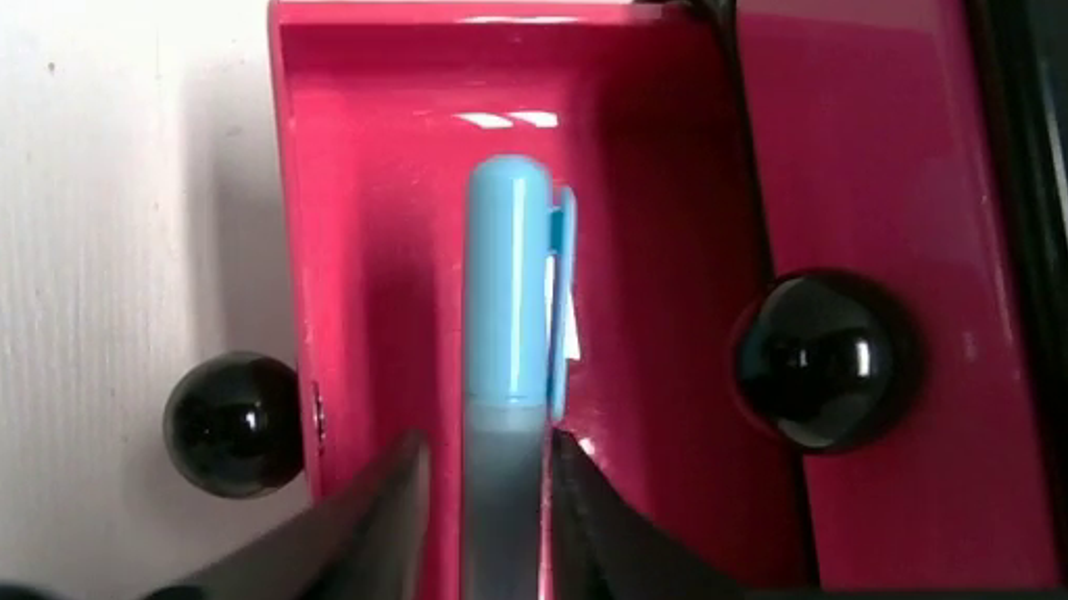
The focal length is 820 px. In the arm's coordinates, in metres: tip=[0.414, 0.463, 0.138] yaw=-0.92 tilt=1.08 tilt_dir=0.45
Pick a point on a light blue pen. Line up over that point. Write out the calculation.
Light blue pen: at (505, 263)
Spot straight below the gripper: (485, 449)
Gap right in the image ≈ -0.003 m
Gap up in the image ≈ 0.029 m
Image right, in the arm's axes = (cos(yaw), sin(yaw)) = (cos(-0.92), sin(-0.92)) = (0.606, -0.796)
Image up, in the arm's axes = (-sin(yaw), cos(yaw)) = (0.796, 0.606)
Move = gap right · image right + gap up · image up = -0.003 · (0.606, -0.796) + 0.029 · (0.796, 0.606) = (0.021, 0.020) m
Goal = tip + move = (0.414, 0.463) + (0.021, 0.020) = (0.435, 0.483) m
Length of the move = √(0.021² + 0.020²) = 0.029 m
Already lined up (within 0.02 m)? 0.029 ≥ 0.02, so no
